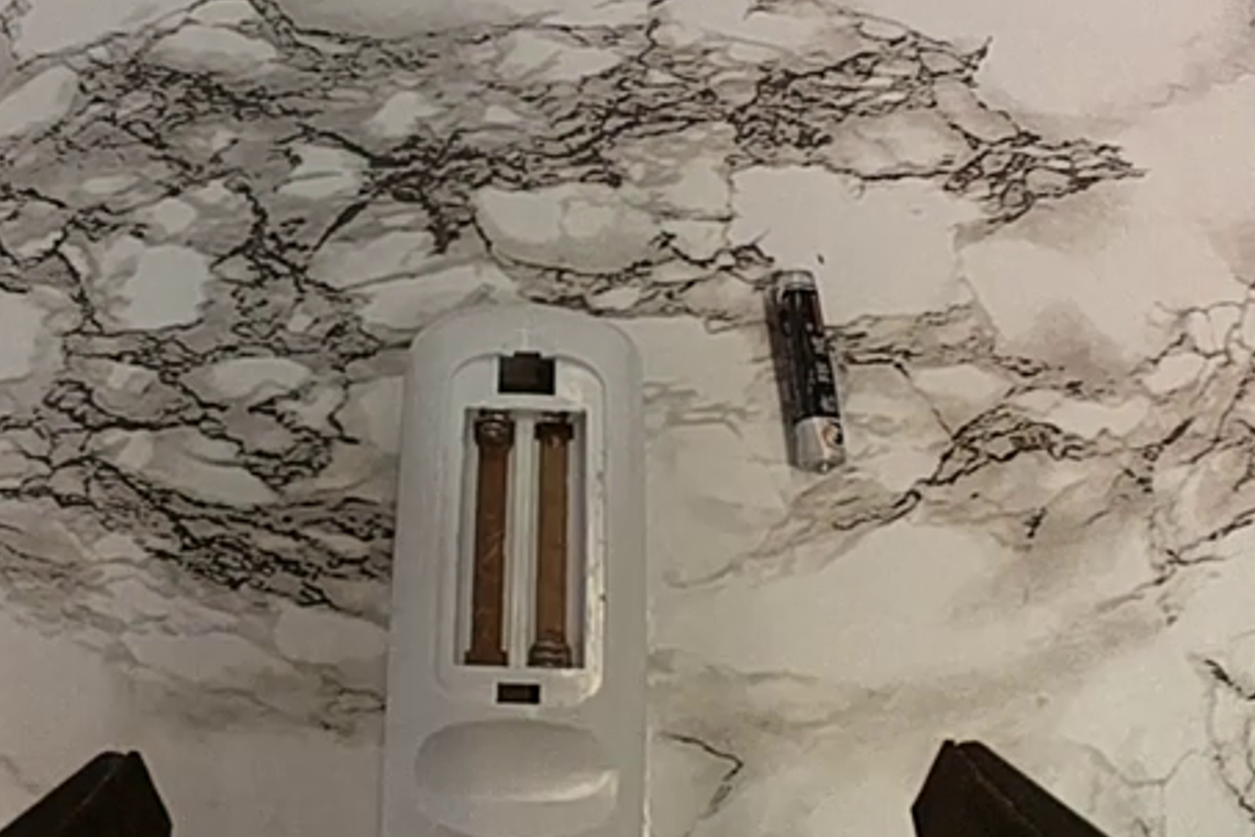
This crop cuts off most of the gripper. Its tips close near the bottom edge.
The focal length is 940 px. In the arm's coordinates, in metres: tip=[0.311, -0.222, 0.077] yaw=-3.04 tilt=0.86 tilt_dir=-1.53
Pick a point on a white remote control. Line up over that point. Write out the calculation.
White remote control: at (515, 645)
Spot straight below the gripper: (520, 792)
Error right in the picture ≈ 0.000 m
Error up in the picture ≈ 0.025 m
Picture right, in the arm's axes = (cos(yaw), sin(yaw)) = (cos(-3.04), sin(-3.04)) = (-0.995, -0.101)
Picture up, in the arm's axes = (-sin(yaw), cos(yaw)) = (0.101, -0.995)
Move = error right * picture right + error up * picture up = 0.000 * (-0.995, -0.101) + 0.025 * (0.101, -0.995) = (0.003, -0.025) m
Goal = tip + move = (0.311, -0.222) + (0.003, -0.025) = (0.314, -0.247) m
Distance to move = sqrt(0.003^2 + (-0.025)^2) = 0.025 m
Lined up to begin with (within 0.02 m)? 0.025 >= 0.02, so no
